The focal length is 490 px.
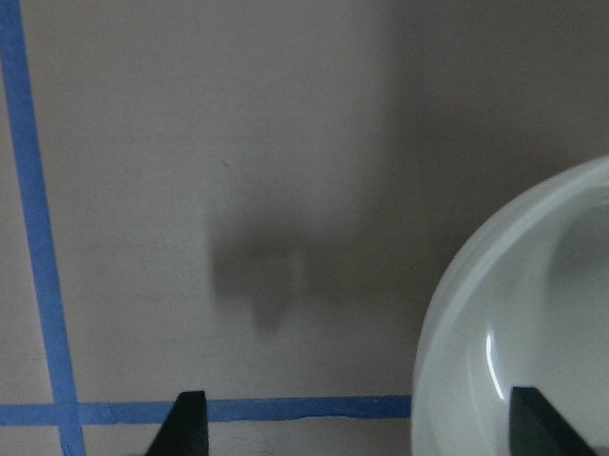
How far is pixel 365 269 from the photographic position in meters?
0.192

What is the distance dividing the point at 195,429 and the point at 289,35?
13.2 centimetres

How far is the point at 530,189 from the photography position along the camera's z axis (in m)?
0.184

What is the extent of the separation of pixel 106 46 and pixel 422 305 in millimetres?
153

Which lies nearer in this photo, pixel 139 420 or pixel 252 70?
pixel 252 70

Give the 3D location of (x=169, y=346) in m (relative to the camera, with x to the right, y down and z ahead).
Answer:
(-0.054, 0.048, 0.201)

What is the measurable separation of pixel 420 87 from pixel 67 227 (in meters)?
0.143

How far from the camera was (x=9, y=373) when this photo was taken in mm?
205

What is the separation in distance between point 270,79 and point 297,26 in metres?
0.021

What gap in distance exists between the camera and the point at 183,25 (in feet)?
0.579

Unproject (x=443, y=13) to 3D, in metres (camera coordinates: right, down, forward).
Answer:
(0.049, -0.076, 0.173)

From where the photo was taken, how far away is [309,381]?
202 millimetres

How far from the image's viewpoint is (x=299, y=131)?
182 millimetres

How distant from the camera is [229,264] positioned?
0.193 meters

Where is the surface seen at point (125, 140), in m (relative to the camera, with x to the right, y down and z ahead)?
(-0.066, -0.033, 0.185)

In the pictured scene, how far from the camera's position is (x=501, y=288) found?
0.627ft

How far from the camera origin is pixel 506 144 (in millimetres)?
181

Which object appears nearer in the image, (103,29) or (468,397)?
(103,29)

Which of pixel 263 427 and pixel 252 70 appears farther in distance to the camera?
pixel 263 427

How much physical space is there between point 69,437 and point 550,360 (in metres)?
0.200

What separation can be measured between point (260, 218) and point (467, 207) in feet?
0.258
